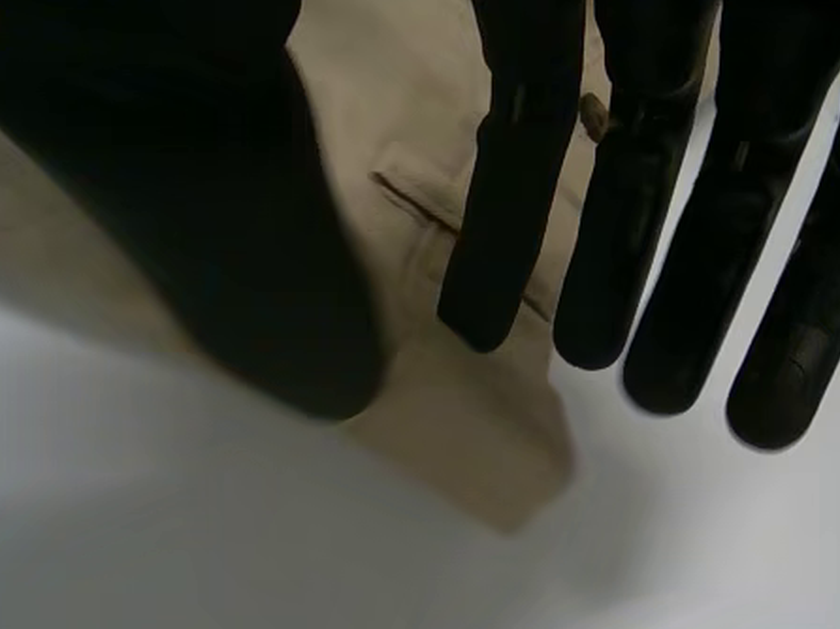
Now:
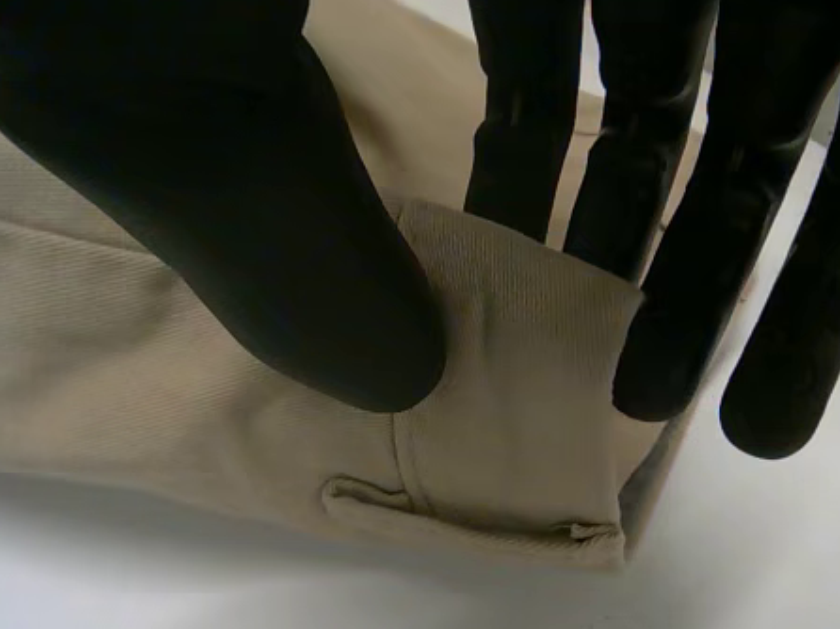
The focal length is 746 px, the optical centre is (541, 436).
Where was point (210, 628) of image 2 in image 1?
out of view
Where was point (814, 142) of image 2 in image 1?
out of view
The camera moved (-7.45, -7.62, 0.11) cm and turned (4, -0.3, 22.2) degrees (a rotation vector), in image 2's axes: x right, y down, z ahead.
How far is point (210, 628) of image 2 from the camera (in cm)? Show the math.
In image 1: out of view, so can't triangulate
Depth: about 15.5 cm
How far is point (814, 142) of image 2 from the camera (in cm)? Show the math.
In image 1: out of view, so can't triangulate
Depth: about 63.2 cm
